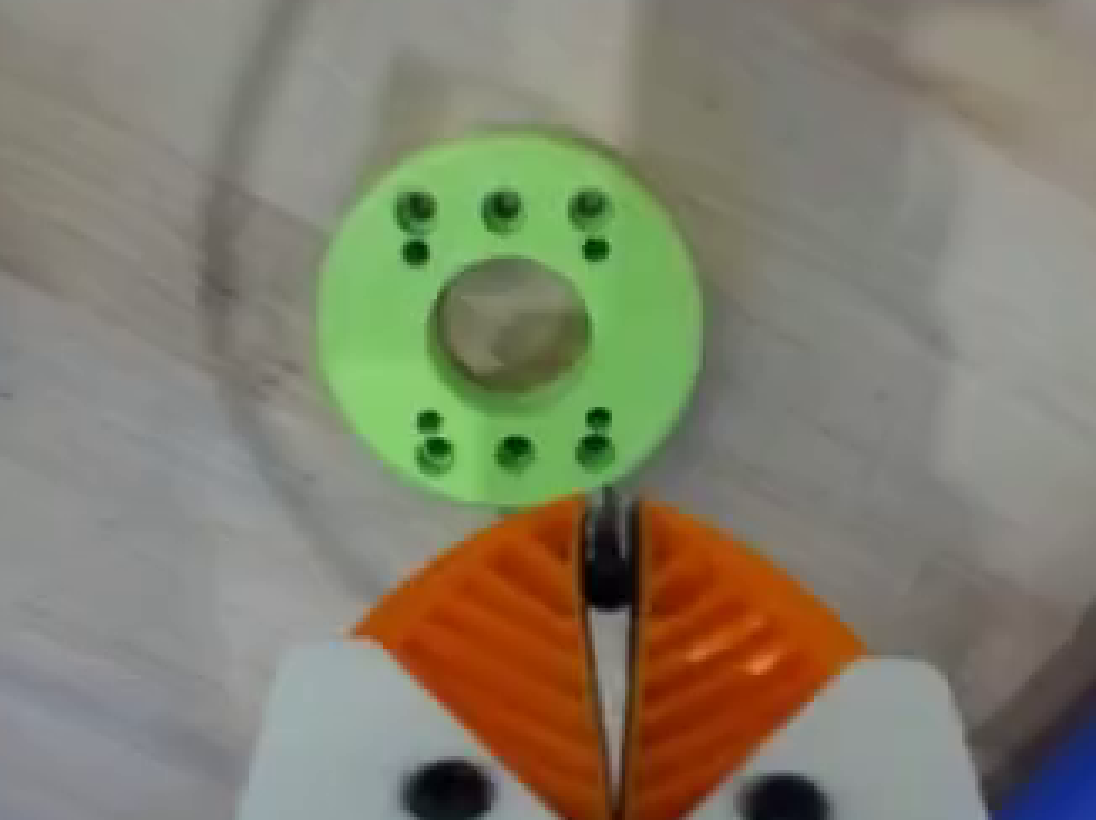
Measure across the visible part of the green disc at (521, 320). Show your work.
Actual span: about 8.7 cm
Opposite edges: (321, 320), (700, 320)
Span in the image = 700 - 321 = 379 px
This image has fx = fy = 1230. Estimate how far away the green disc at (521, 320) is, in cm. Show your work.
Distance = focal length * actual span / span in the image = 1230 * 8.7 / 379 = 28.2 cm
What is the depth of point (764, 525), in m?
0.326
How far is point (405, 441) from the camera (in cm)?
29.4
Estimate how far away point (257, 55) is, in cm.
27.6
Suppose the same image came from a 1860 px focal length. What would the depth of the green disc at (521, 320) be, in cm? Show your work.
Distance = focal length * actual span / span in the image = 1860 * 8.7 / 379 = 42.7 cm
